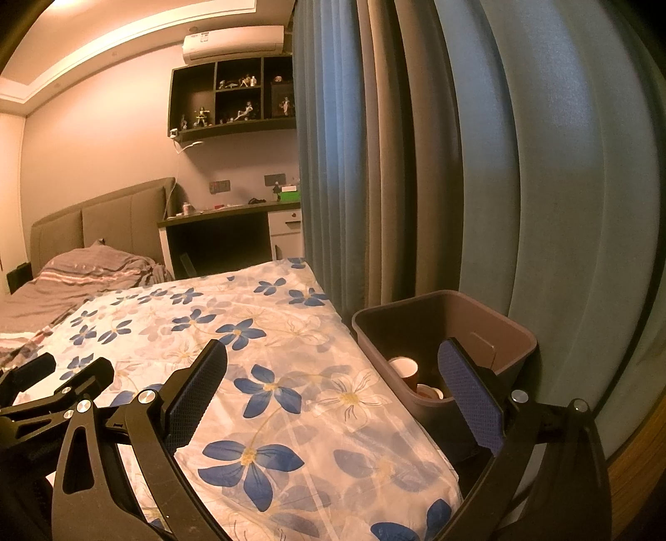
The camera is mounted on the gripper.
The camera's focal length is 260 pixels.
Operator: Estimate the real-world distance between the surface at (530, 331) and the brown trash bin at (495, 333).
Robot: about 7.1 cm
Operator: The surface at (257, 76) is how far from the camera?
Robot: about 149.4 cm
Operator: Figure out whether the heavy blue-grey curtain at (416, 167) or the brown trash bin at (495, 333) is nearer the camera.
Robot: the brown trash bin
